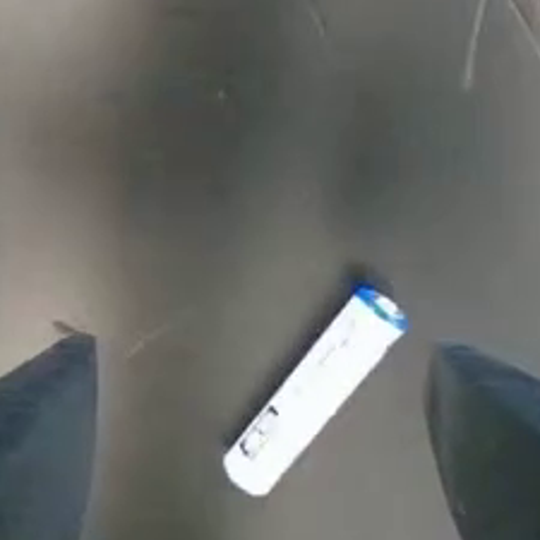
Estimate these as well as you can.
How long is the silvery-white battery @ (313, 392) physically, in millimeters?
47 millimeters.

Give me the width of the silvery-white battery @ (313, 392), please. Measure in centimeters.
1.1 centimeters.

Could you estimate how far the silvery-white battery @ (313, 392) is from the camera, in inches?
5.7 inches.

